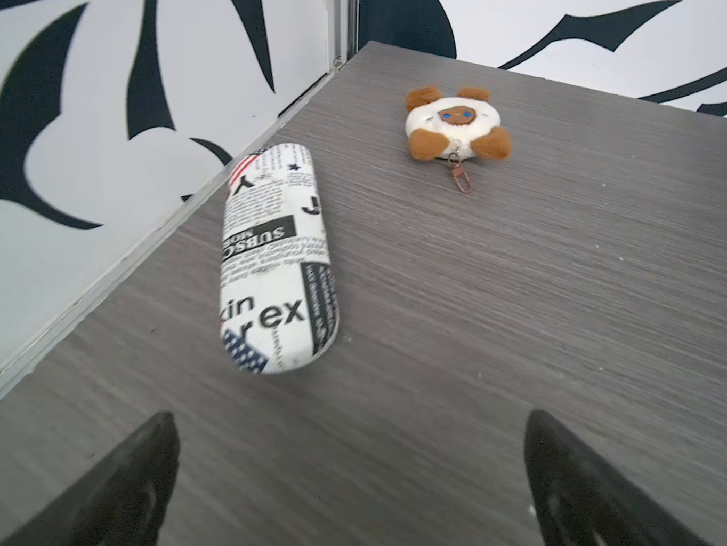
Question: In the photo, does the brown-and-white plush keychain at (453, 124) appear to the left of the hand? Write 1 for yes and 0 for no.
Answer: 0

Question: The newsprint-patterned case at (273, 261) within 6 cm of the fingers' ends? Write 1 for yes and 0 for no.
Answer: 0

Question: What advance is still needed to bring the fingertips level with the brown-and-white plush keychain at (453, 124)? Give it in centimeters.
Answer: 21.8 cm or so.

